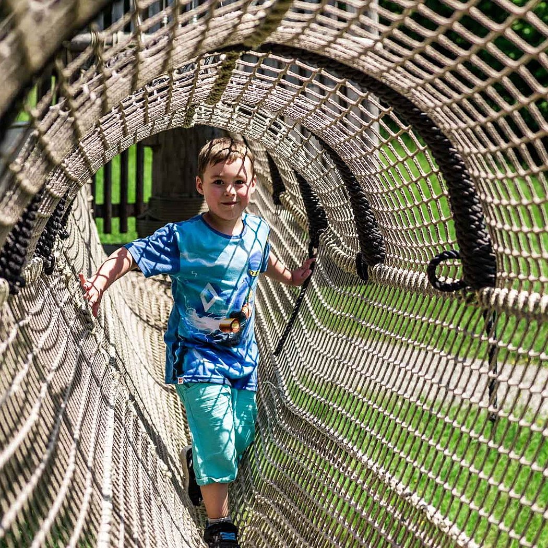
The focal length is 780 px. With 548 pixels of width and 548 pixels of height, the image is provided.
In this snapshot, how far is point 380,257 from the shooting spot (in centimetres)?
203

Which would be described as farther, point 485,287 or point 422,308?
point 422,308

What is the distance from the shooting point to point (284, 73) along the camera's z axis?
166 cm

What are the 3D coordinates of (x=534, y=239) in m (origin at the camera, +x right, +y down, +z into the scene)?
(1.99, -0.26, 5.97)

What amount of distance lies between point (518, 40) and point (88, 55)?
0.63 metres

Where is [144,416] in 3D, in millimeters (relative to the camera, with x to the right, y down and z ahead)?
(-389, 427, 2344)

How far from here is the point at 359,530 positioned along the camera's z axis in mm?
1804

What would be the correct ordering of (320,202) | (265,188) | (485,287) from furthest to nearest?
(265,188) > (320,202) > (485,287)

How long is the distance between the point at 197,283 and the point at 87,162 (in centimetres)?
55

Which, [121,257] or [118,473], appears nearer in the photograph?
[118,473]

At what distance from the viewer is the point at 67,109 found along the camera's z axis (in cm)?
114

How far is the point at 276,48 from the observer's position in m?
1.43

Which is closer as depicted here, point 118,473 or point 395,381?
point 118,473

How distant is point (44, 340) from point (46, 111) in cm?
45

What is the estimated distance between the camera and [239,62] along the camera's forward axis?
168 centimetres

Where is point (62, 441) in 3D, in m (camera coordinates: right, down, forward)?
(-0.37, 0.29, 1.37)

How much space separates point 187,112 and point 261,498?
44.7 inches

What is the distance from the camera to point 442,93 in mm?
1658

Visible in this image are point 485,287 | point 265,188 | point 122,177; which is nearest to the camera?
point 485,287

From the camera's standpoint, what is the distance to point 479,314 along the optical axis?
155 cm

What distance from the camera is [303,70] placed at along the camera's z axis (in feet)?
14.5

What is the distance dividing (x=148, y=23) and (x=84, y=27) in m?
0.32

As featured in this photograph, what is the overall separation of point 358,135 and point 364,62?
1.51 ft
